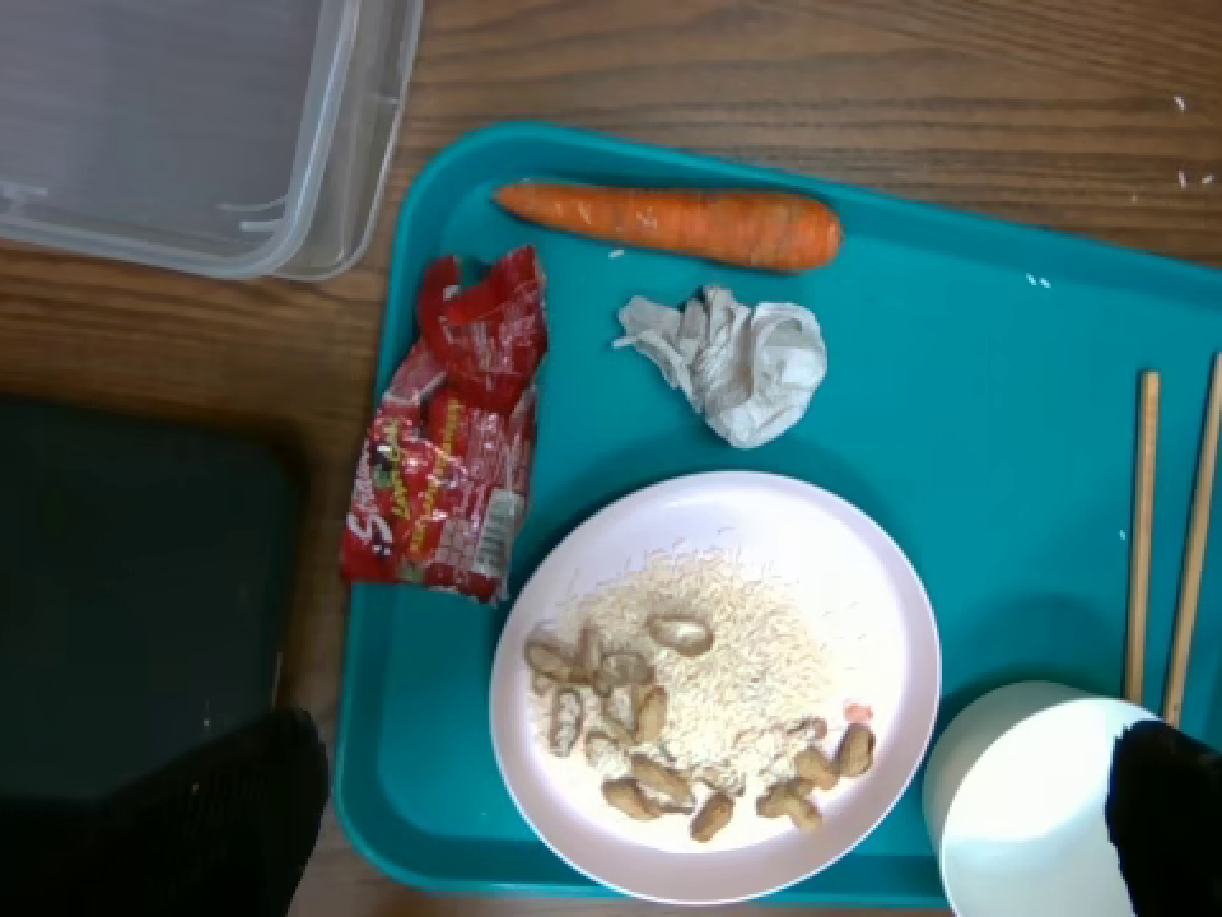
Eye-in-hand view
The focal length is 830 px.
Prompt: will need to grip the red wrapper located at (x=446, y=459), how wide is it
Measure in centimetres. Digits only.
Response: 5.5

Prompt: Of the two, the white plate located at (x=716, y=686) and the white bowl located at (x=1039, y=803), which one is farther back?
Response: white bowl

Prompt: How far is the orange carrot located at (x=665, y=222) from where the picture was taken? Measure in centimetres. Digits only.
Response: 30.4

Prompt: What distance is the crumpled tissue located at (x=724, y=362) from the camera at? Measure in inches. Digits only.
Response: 12.0

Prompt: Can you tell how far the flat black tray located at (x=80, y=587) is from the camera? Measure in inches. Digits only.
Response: 11.7

